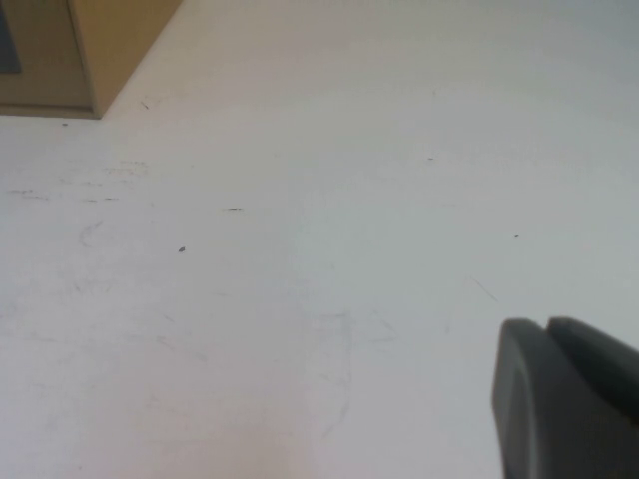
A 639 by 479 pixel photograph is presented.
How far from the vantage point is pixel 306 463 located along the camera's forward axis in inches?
9.61

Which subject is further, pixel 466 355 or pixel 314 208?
pixel 314 208

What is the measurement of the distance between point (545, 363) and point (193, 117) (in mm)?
409

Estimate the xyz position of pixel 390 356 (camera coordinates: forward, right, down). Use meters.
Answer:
(0.287, 0.038, 0.053)

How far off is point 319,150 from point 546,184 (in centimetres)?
15.4

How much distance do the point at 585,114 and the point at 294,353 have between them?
12.94 inches

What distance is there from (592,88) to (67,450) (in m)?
0.476

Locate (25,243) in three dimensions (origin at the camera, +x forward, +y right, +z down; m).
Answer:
(0.346, -0.163, -0.001)

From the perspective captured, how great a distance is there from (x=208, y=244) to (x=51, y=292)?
0.281 feet

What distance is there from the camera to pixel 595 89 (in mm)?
507

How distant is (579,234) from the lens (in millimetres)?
359

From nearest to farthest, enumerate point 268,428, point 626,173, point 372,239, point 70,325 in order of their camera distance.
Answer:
point 268,428 < point 70,325 < point 372,239 < point 626,173

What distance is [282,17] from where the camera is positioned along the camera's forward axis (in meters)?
0.630

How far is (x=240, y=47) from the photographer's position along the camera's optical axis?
568 millimetres

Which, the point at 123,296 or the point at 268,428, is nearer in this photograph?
the point at 268,428

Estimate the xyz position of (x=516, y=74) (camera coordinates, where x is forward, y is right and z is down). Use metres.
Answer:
(0.528, 0.178, -0.150)

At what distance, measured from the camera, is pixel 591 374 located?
0.298 ft

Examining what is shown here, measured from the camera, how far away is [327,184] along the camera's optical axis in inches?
15.65

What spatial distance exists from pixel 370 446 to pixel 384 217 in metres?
0.158

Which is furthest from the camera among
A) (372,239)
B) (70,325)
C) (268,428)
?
(372,239)

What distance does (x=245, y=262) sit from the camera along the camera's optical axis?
1.103ft

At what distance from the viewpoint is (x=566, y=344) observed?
0.100m

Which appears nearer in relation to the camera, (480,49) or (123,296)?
(123,296)
